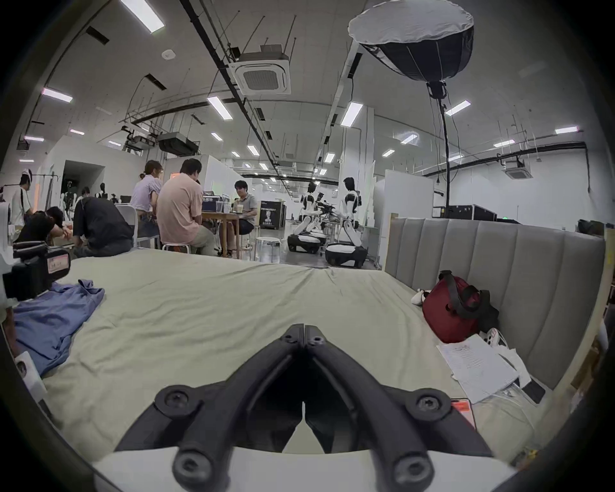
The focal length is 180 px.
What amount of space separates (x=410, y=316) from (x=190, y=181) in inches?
71.38

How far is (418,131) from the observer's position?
18.363 feet

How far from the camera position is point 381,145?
6.037 meters

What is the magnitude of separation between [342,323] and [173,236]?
1565 mm

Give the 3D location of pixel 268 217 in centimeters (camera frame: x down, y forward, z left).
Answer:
(-122.4, 769.4, 169.9)

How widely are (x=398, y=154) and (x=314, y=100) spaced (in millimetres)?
3931

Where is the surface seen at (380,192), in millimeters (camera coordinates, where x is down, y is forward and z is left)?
(-1046, 3259, -1410)

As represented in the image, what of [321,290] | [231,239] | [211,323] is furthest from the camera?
[231,239]

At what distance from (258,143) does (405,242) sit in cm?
769.9

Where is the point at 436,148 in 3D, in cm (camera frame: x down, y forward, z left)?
(-405.4, 562.3, -536.8)

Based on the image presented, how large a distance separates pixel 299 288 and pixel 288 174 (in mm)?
7994

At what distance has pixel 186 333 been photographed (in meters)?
0.336

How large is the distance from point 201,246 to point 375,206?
3.186 meters

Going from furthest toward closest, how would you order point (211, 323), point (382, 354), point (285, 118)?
1. point (285, 118)
2. point (211, 323)
3. point (382, 354)

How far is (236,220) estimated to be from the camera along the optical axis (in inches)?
96.94

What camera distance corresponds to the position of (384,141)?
5.955m

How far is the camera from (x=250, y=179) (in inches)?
306.26

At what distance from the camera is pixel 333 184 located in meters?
7.345

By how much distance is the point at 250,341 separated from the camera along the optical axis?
0.366m

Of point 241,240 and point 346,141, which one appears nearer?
point 241,240

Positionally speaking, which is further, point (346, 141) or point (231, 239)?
point (346, 141)

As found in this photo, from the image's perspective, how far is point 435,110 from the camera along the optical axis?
3.881 meters

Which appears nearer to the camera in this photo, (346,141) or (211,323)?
(211,323)
